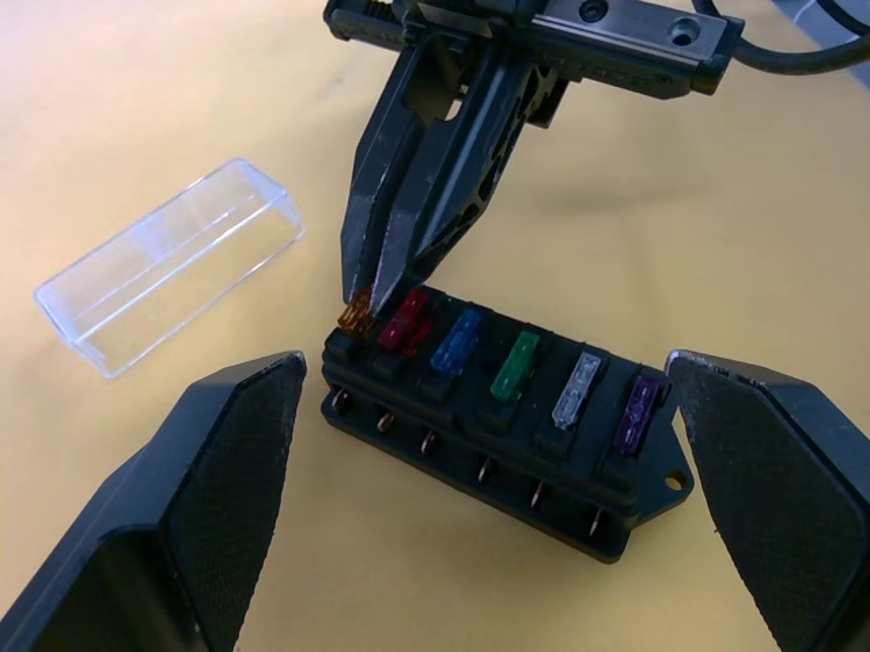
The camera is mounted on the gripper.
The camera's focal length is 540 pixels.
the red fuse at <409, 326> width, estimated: 1.1 cm
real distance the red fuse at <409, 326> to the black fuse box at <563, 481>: 6.1 cm
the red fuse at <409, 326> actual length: 2.0 cm
